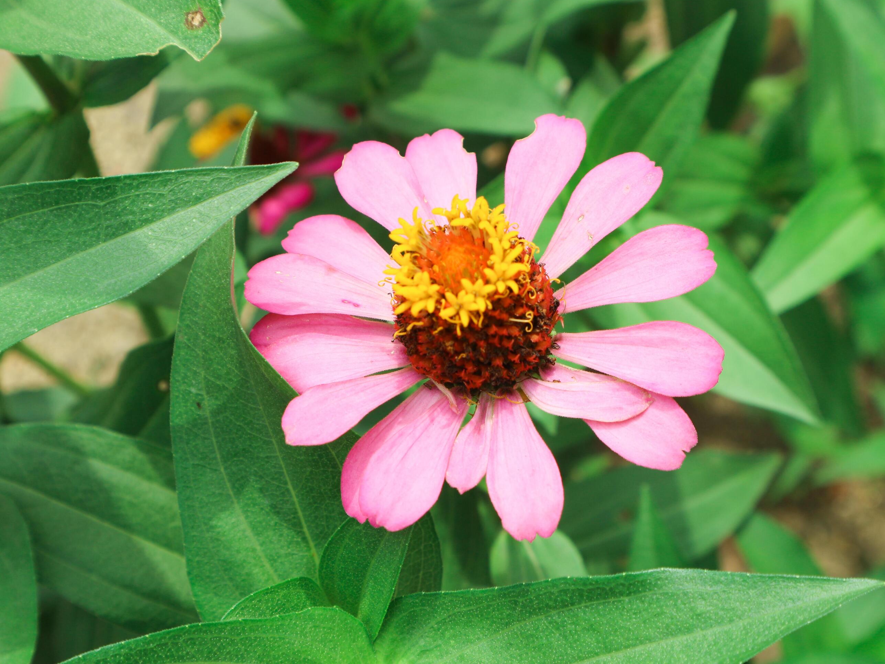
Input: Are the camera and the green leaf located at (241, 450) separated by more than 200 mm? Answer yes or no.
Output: no
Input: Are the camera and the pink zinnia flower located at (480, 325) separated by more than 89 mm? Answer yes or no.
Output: yes
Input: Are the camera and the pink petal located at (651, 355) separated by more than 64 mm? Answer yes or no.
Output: yes
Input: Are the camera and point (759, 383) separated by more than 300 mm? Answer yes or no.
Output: no
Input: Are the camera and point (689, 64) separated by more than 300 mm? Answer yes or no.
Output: no
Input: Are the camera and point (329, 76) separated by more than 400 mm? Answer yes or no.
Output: no
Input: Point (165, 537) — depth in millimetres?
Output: 152
